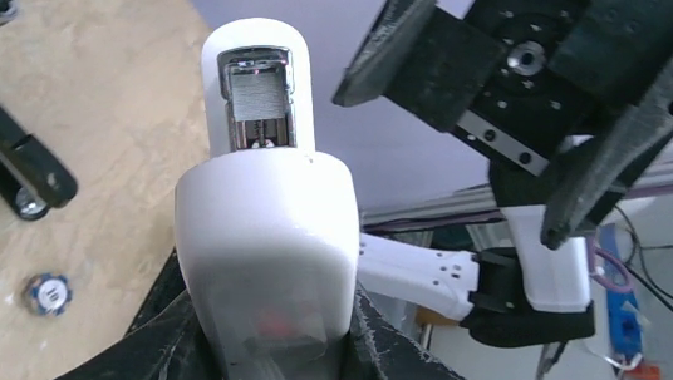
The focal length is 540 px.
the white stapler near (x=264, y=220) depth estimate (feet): 0.3
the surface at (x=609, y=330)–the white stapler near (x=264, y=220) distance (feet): 10.1
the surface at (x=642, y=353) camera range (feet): 8.8
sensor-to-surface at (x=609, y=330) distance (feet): 9.0
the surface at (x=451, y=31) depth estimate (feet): 0.8
